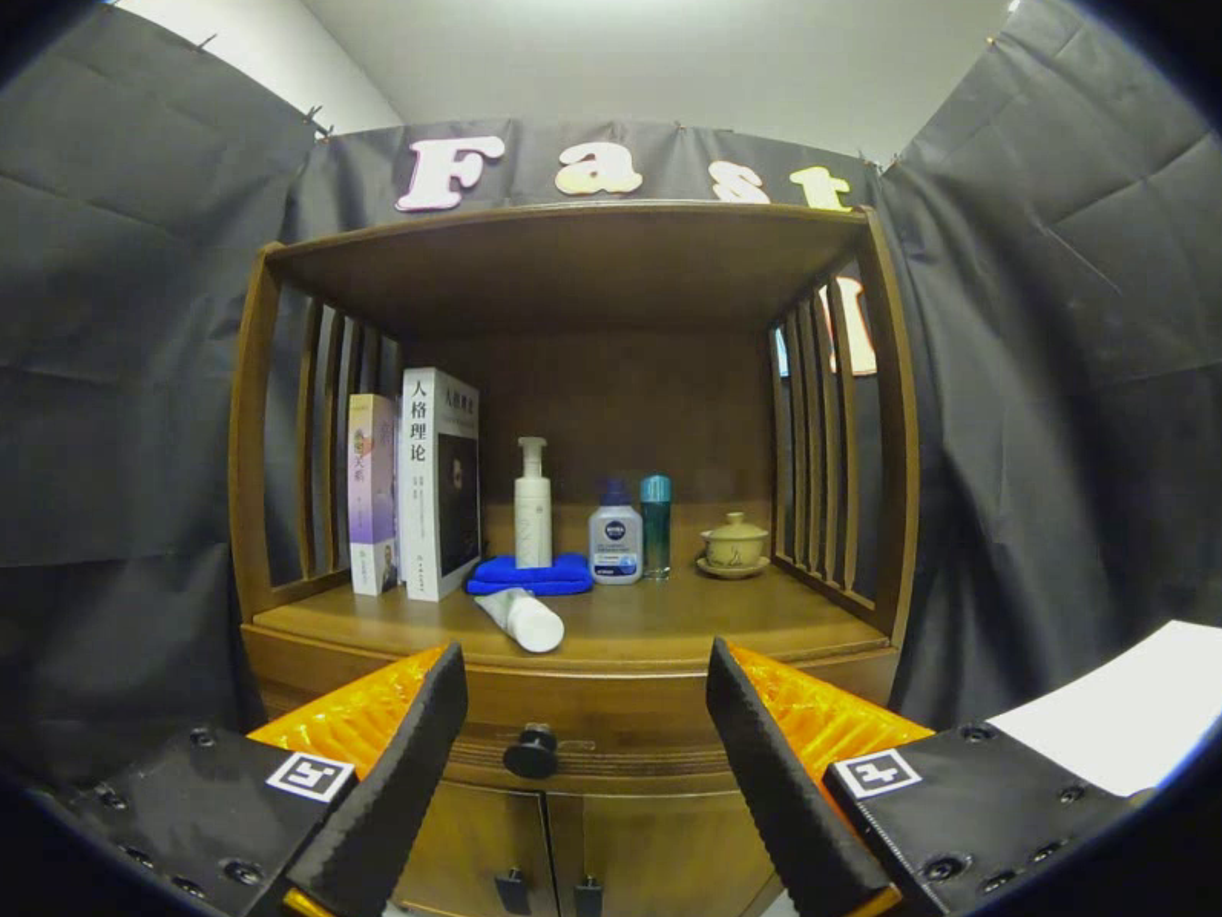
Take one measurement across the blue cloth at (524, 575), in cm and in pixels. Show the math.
Real size: about 13.0 cm
Opposite edges: (469, 578), (588, 573)
Size in the image = sqrt((588 - 469)^2 + (578 - 573)^2) = 119 px
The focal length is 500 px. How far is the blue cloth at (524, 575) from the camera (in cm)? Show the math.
Depth = focal length * real size / size in the image = 500 * 13.0 / 119 = 54.6 cm
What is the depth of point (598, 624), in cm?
41.4
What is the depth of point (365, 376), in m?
0.595
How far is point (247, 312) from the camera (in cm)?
36.3
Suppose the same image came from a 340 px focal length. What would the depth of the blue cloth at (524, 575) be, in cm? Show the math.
Depth = focal length * real size / size in the image = 340 * 13.0 / 119 = 37.1 cm
